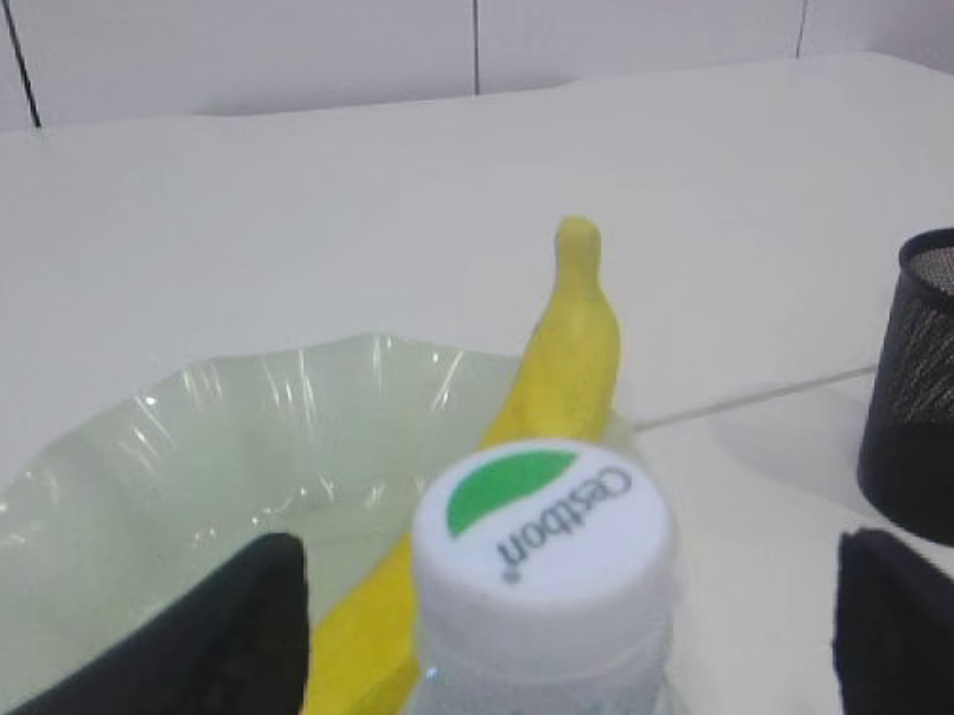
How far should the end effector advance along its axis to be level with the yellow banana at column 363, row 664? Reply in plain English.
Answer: The forward offset of the yellow banana at column 363, row 664 from the gripper's fingertips along the gripper's pointing direction is 124 millimeters.
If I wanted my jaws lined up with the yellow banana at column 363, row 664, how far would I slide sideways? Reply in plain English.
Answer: To line the gripper up with the yellow banana at column 363, row 664, it needs to move 61 millimeters left.
